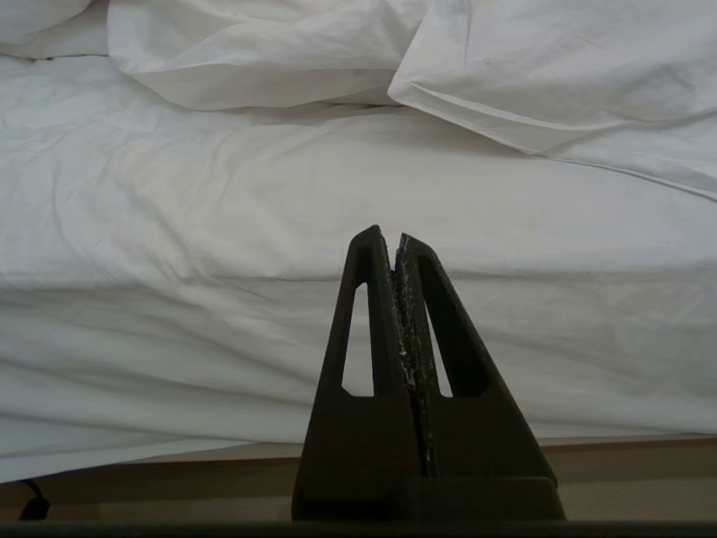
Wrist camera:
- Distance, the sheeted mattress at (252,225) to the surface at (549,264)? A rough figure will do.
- roughly 23 centimeters
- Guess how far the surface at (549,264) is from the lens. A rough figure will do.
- roughly 37 centimeters
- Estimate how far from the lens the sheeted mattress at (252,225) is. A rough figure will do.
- roughly 37 centimeters
